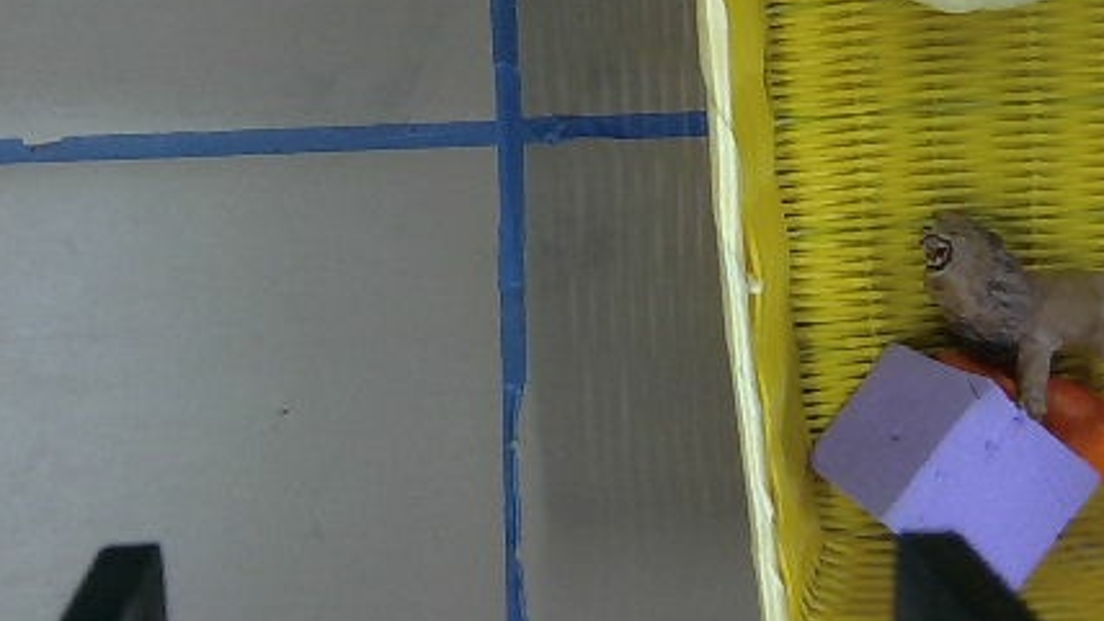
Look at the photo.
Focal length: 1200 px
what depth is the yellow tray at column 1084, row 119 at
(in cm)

45.6 centimeters

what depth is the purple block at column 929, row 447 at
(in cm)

40.6 centimeters

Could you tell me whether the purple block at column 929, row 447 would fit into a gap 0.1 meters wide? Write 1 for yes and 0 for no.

1

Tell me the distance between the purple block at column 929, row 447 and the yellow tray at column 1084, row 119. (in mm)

147 millimeters

